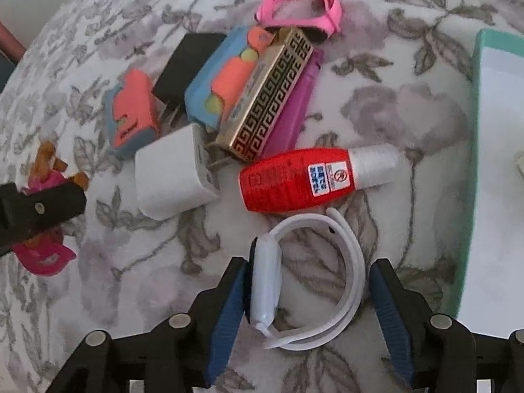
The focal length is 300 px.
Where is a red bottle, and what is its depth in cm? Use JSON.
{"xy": [302, 178], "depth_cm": 13.3}
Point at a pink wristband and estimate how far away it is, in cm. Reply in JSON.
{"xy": [321, 27], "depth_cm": 17.1}
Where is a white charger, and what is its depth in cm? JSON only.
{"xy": [176, 180], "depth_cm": 14.1}
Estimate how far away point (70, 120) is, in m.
0.23
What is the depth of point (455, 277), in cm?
11.9
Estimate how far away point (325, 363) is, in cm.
12.1
